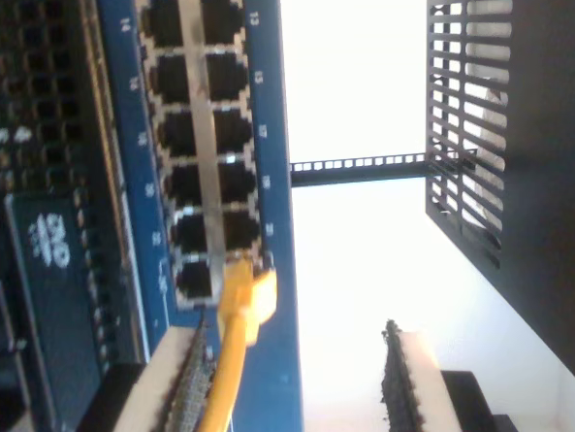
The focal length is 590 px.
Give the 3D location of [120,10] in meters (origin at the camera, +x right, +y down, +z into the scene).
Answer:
(-0.040, -0.049, 0.143)

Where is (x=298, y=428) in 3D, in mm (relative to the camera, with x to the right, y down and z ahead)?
(3, 67, 189)

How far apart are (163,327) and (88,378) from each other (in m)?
0.02

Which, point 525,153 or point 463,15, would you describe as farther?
point 463,15

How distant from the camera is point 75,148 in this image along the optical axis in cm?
14.4

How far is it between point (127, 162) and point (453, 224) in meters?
0.41

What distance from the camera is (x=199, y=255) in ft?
0.55

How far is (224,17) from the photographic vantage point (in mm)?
146

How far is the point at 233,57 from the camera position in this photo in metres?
0.15

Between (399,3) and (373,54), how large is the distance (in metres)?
0.08

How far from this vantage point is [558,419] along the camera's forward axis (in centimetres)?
300.7

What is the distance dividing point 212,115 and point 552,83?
0.789 ft

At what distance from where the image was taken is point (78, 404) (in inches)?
6.59

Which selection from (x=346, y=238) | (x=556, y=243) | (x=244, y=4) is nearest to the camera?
(x=244, y=4)

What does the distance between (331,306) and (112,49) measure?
1.44 meters

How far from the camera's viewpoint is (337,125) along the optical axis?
91.1 cm

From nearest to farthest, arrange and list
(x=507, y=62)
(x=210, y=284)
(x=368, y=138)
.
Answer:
(x=210, y=284) → (x=507, y=62) → (x=368, y=138)

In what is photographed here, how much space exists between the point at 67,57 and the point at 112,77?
0.041 ft

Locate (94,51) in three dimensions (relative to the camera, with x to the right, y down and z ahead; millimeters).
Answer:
(-45, -39, 140)

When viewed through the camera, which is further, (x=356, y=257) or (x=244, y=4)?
(x=356, y=257)

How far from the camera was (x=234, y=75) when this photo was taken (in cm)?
15.1

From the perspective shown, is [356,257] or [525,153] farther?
[356,257]

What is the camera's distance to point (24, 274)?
0.504ft
